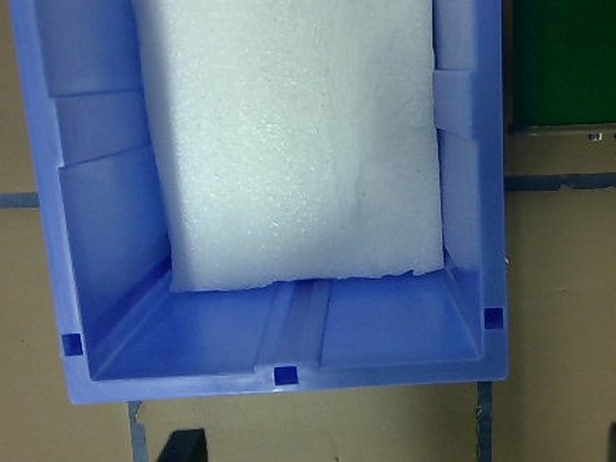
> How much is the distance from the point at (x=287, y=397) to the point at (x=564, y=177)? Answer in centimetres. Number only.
23.9
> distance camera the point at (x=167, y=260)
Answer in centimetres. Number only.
41.5
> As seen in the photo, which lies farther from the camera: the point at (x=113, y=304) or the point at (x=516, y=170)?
point at (x=516, y=170)
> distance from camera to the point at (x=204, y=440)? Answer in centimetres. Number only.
14.8
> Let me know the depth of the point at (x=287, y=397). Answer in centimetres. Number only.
46.4
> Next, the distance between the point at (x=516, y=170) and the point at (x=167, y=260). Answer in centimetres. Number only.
22.7
